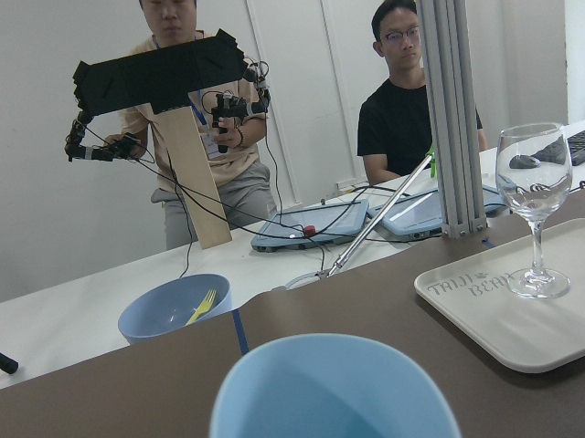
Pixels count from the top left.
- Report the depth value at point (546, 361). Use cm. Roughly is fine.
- ~40 centimetres
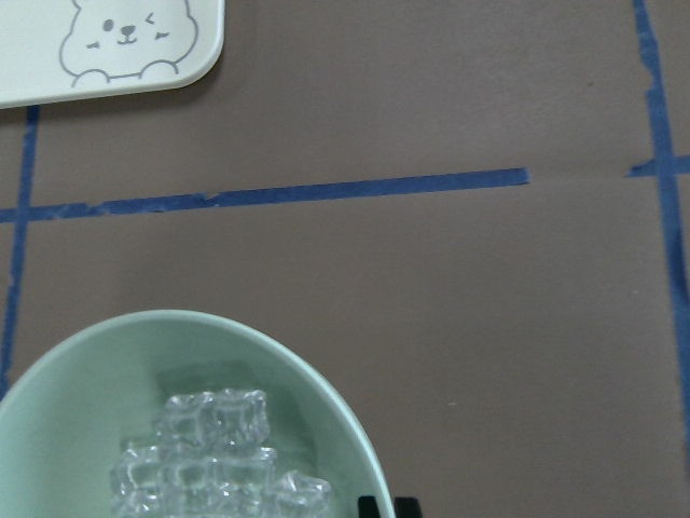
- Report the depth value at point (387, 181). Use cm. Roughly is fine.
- ~30 centimetres
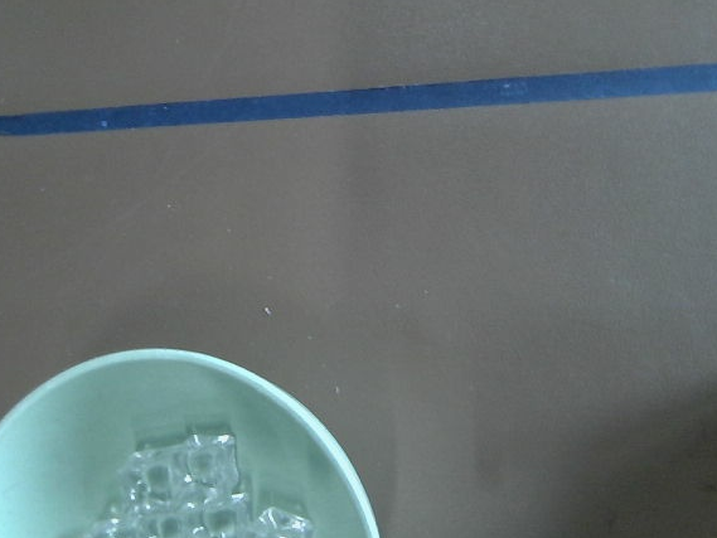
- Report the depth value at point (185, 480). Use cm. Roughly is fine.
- ~21 centimetres
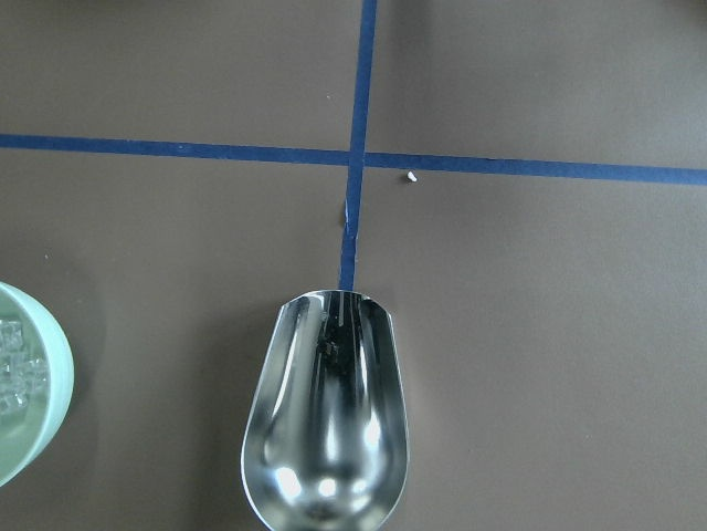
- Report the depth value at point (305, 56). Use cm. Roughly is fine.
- ~35 centimetres
